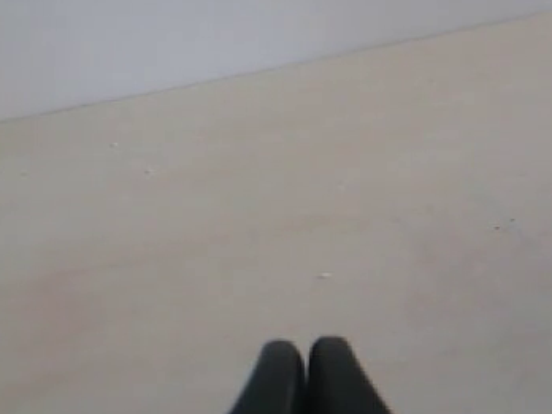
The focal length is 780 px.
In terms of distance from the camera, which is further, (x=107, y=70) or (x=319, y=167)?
(x=107, y=70)

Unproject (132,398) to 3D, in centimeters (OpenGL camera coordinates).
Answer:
(-7.0, -9.3, -38.9)

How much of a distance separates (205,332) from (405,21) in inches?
15.39

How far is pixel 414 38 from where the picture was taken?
2.317 feet

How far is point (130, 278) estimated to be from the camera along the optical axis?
0.470m

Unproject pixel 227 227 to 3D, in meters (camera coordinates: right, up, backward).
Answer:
(-0.031, -0.013, -0.500)

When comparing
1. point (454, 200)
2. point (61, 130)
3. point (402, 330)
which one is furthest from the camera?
point (61, 130)

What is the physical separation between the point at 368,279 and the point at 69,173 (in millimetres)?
268

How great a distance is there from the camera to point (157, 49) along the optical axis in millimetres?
672

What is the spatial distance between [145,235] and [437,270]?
189mm

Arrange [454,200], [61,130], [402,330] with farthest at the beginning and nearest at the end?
[61,130]
[454,200]
[402,330]

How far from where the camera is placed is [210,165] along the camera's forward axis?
1.871 ft

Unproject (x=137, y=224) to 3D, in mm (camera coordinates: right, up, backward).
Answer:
(-91, -11, -518)

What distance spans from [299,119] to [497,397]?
311mm

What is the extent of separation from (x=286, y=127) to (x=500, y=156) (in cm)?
16.7

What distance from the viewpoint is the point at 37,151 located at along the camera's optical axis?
0.631 m

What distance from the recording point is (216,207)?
52.2cm

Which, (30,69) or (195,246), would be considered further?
(30,69)

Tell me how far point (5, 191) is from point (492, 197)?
34.8 cm

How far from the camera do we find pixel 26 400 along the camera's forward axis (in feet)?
1.311

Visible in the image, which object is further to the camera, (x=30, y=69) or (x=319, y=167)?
(x=30, y=69)

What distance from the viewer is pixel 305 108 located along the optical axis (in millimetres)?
626

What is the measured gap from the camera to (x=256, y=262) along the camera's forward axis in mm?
464
